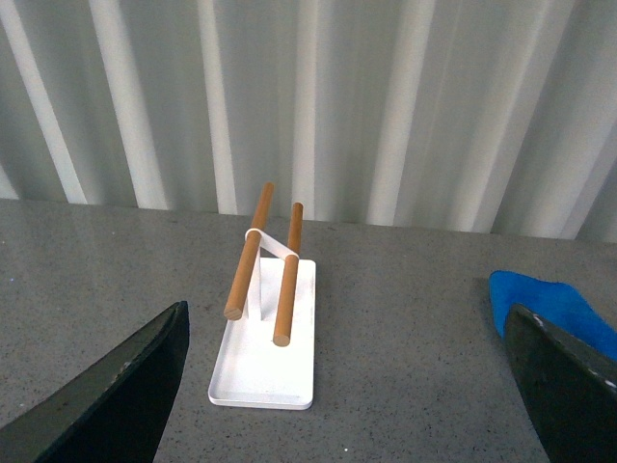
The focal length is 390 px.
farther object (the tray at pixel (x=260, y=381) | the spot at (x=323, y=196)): spot at (x=323, y=196)
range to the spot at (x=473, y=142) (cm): 64
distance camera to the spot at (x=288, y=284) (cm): 38
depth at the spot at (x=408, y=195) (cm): 68
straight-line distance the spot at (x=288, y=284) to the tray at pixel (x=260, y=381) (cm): 12
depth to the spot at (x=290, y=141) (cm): 65
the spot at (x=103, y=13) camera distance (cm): 54
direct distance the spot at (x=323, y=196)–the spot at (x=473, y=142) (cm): 27
